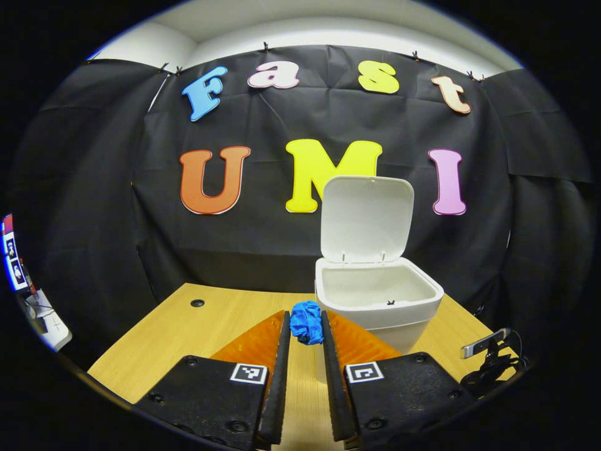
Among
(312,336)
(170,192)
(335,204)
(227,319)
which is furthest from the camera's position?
(170,192)

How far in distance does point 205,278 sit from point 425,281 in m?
0.72

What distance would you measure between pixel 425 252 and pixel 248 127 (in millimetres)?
836

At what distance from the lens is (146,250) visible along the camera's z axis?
0.61 meters

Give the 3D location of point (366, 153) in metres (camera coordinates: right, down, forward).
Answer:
(0.225, -0.283, 0.614)

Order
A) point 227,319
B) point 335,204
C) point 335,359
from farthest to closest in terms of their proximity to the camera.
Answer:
point 227,319 > point 335,204 > point 335,359

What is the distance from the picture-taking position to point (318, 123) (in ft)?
2.00

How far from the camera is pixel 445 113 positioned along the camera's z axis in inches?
21.49

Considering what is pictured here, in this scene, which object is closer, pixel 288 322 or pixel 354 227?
pixel 288 322

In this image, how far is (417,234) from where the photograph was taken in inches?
24.50

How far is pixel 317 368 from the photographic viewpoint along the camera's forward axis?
32.7 centimetres

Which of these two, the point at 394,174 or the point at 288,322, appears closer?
the point at 288,322

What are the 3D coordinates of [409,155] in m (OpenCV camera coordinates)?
(0.396, -0.292, 0.605)

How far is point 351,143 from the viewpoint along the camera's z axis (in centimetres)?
61.1

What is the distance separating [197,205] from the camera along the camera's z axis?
2.091ft

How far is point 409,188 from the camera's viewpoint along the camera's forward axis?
1.076 ft

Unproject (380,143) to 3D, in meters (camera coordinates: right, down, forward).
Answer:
(0.282, -0.333, 0.607)

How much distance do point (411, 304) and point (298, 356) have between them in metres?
0.31

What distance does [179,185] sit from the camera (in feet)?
2.05

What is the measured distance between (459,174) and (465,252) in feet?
1.24

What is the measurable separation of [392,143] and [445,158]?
22.9 cm

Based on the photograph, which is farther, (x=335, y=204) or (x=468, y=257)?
(x=468, y=257)

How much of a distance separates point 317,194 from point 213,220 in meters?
0.37
